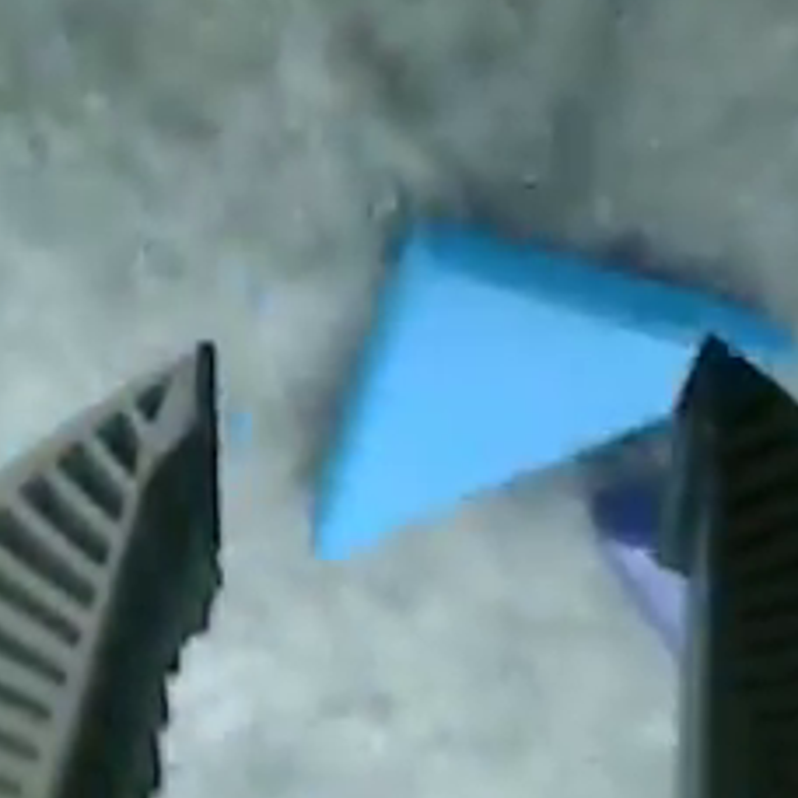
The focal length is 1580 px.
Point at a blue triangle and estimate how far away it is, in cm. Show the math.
Position in the image: (512, 355)
Edges: (460, 227), (562, 462)
Span in the image = √((562 − 460)² + (462 − 227)²) = 256 px
Actual span ≈ 2.4 cm
Distance = focal length × actual span / span in the image = 1580 × 2.4 / 256 = 14.8 cm
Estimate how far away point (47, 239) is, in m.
0.146
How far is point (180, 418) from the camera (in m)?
0.114
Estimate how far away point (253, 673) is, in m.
0.165
